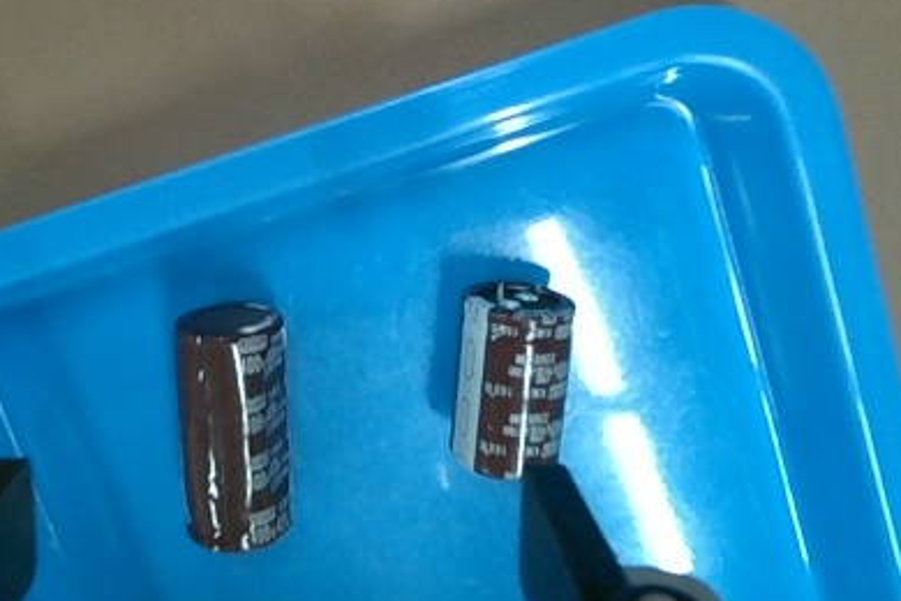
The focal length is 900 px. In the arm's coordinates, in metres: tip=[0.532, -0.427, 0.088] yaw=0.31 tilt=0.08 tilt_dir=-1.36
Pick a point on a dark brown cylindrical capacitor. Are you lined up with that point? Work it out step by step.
Dark brown cylindrical capacitor: at (229, 343)
Going straight down, the gripper lands at: (299, 342)
Error right in the image ≈ -0.017 m
Error up in the image ≈ 0.011 m
Image right, in the arm's axes = (cos(yaw), sin(yaw)) = (cos(0.31), sin(0.31)) = (0.952, 0.305)
Image up, in the arm's axes = (-sin(yaw), cos(yaw)) = (-0.305, 0.952)
Move = error right × image right + error up × image up = -0.017 × (0.952, 0.305) + 0.011 × (-0.305, 0.952) = (-0.020, 0.005) m
Goal = tip + move = (0.532, -0.427) + (-0.020, 0.005) = (0.512, -0.422) m
Distance to move = √((-0.020)² + 0.005²) = 0.021 m
Lined up (within 0.02 m)? 0.021 ≥ 0.02, so no
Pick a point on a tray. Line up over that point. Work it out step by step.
Tray: at (652, 167)
Going straight down, the gripper lands at: (299, 342)
Error right in the image ≈ 0.097 m
Error up in the image ≈ 0.049 m
Image right, in the arm's axes = (cos(yaw), sin(yaw)) = (cos(0.31), sin(0.31)) = (0.952, 0.305)
Image up, in the arm's axes = (-sin(yaw), cos(yaw)) = (-0.305, 0.952)
Move = error right × image right + error up × image up = 0.097 × (0.952, 0.305) + 0.049 × (-0.305, 0.952) = (0.077, 0.076) m
Goal = tip + move = (0.532, -0.427) + (0.077, 0.076) = (0.609, -0.351) m
Distance to move = √(0.077² + 0.076²) = 0.108 m
Lined up to begin with (within 0.02 m)? 0.108 ≥ 0.02, so no
